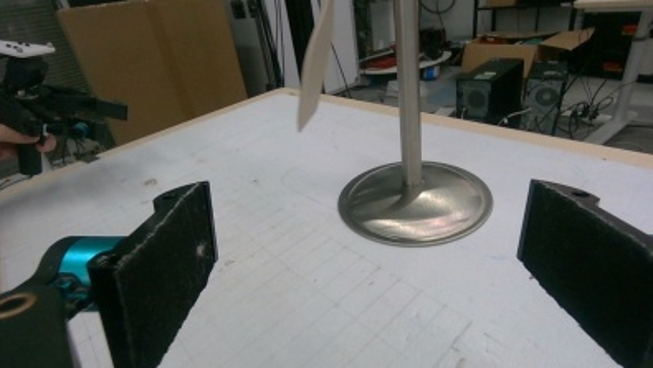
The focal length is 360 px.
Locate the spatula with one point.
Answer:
[318, 56]

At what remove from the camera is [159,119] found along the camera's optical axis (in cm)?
179.6

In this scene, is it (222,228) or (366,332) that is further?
(222,228)

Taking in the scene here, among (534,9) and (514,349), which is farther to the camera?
(534,9)

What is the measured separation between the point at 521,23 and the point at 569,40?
1.02 metres

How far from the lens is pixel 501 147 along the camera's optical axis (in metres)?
0.41

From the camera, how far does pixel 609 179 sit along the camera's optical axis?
32.7 cm

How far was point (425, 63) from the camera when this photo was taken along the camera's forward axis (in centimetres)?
296.8

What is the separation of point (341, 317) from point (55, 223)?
387 millimetres

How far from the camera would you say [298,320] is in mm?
249

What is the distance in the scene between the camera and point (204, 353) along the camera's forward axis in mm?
238

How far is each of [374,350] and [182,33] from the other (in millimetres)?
1903

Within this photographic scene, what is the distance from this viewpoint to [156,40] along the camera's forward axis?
5.546ft

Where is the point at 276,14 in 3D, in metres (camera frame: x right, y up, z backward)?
(-0.203, 0.698, -1.471)

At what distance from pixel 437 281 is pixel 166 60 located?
6.045 feet

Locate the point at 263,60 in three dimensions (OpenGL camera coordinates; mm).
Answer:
(-399, 788, -2285)

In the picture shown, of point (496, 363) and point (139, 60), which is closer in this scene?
point (496, 363)

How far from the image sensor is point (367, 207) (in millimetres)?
346
